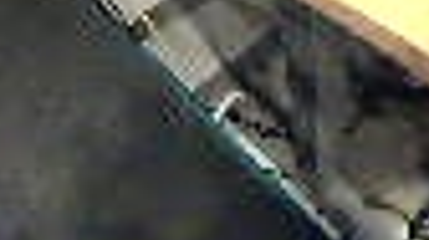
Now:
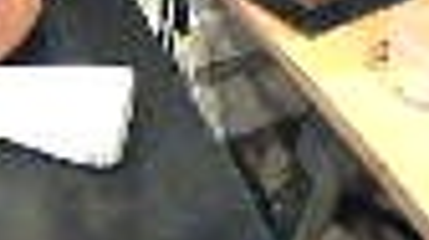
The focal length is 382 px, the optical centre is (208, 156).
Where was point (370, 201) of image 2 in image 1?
[396, 84]
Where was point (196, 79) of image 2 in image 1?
[157, 14]
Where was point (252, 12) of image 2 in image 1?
out of view
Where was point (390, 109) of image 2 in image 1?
out of view
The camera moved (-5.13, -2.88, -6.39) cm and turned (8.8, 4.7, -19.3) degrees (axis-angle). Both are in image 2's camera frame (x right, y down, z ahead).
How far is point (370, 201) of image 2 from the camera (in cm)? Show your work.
Same point in image 1: (396, 84)
Lens distortion: too large to triangulate
Depth ≈ 116.9 cm
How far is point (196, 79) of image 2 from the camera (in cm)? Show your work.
Same point in image 1: (157, 14)
Lens distortion: too large to triangulate
Depth ≈ 96.7 cm
